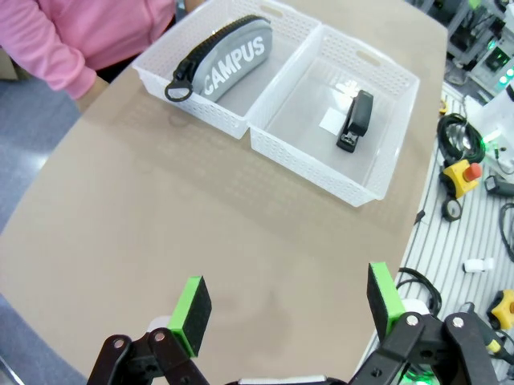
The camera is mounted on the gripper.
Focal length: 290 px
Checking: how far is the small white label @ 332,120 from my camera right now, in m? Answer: 0.489 m
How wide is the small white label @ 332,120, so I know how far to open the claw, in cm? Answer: 3.5 cm
